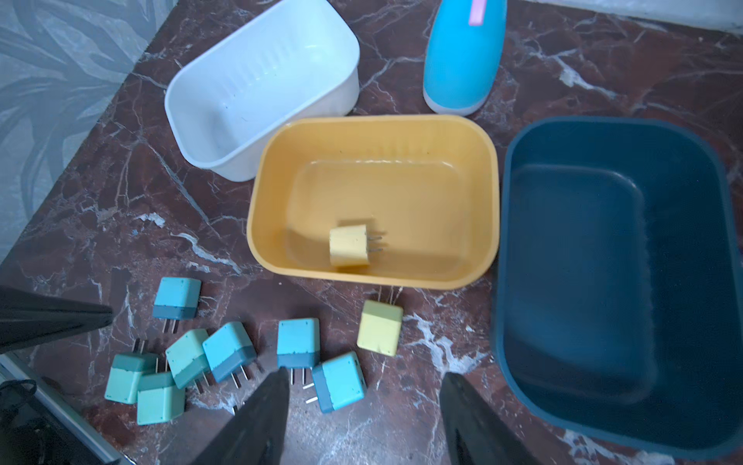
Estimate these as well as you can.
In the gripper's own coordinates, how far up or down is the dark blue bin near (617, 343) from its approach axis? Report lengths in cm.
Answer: Down: 10.6 cm
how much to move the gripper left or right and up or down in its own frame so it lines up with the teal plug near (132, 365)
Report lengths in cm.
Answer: Left: 26.5 cm, down: 17.0 cm
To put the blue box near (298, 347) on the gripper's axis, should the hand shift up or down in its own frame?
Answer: Down
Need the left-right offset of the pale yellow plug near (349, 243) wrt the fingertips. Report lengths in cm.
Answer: Left: 1.7 cm
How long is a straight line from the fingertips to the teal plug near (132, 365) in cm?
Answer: Approx. 34.4 cm
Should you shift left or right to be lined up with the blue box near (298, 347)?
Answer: Left
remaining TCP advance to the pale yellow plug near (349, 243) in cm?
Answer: Approx. 18.9 cm
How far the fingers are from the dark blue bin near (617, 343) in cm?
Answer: Approx. 28.5 cm
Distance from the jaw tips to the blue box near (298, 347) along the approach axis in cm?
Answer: Approx. 13.1 cm
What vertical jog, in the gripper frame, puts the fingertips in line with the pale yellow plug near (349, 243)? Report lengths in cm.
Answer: Down: 4.8 cm
